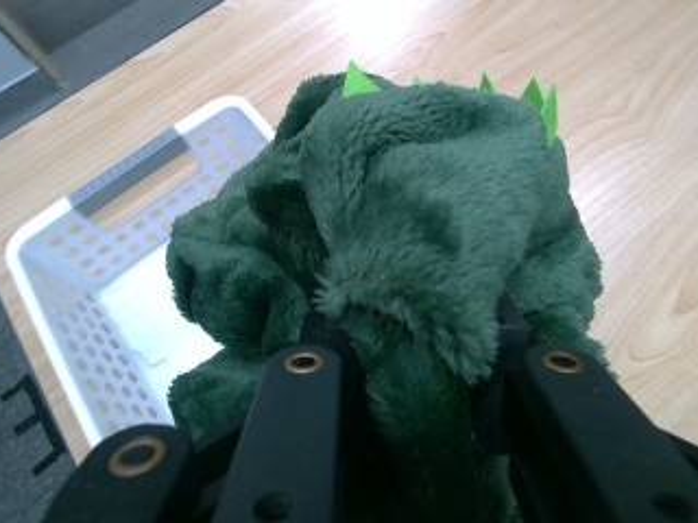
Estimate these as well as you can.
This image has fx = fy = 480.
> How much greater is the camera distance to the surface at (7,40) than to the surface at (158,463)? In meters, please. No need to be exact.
1.11 m.
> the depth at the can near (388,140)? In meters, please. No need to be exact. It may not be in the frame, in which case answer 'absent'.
absent
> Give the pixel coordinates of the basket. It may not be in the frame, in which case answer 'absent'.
(101,295)
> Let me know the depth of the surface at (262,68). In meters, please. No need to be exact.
0.42 m.
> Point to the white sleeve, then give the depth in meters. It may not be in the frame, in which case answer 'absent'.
absent
